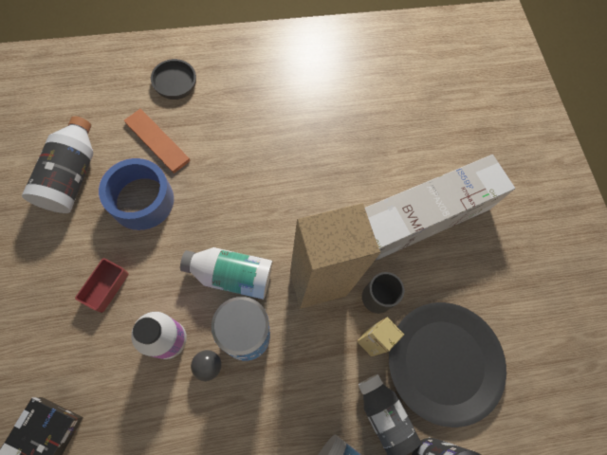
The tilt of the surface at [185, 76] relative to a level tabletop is 1 degree.
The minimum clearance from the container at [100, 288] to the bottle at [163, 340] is 2.8 in.
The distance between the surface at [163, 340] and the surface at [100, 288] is 6.5 in.
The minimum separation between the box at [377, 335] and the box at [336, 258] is 2.2 in.
